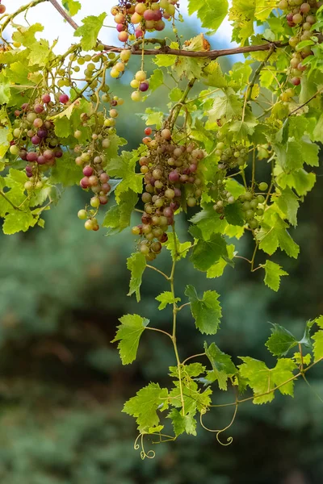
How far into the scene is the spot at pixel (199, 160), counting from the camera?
158 cm
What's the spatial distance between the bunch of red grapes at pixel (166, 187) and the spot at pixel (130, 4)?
27 cm
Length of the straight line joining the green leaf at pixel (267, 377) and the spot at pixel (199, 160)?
38 cm
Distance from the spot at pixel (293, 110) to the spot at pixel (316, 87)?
7 cm
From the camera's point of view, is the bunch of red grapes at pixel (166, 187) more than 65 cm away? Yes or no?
yes
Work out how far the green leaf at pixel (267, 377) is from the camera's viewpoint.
171 cm
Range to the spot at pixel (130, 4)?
146 cm
